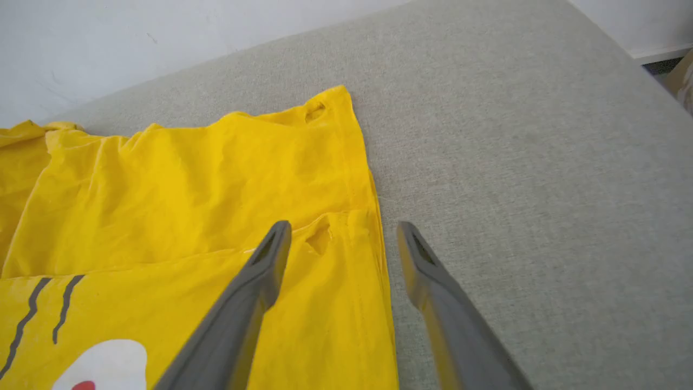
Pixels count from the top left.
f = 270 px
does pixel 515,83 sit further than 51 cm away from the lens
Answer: No
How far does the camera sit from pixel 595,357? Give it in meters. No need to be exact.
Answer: 0.13 m
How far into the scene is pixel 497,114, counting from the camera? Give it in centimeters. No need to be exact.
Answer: 20 cm
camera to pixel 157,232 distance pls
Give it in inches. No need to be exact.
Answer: 8 in
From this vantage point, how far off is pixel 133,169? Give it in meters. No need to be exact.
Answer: 0.23 m
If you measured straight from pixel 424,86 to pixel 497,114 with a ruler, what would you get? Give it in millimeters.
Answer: 62 mm
